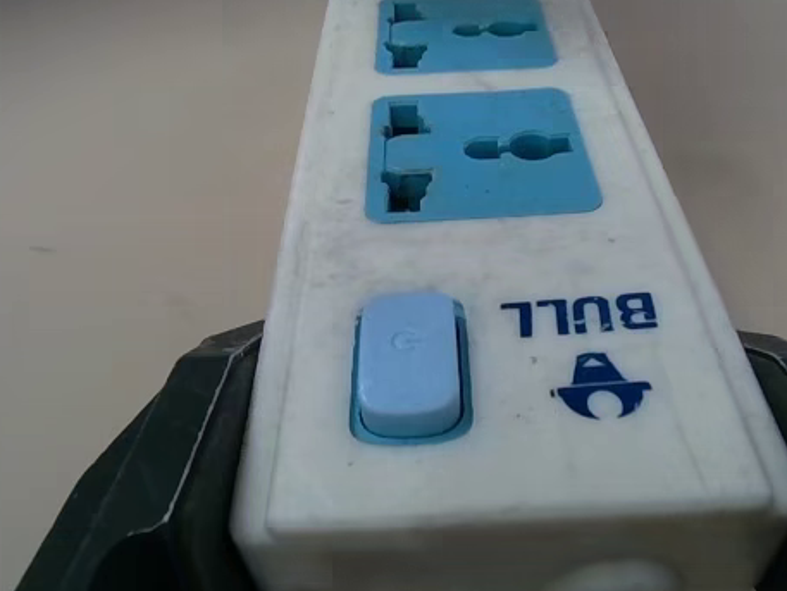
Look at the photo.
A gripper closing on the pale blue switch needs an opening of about 1.0 cm.
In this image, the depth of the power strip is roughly 6.7 cm.
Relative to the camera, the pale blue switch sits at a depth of 6.8 cm.
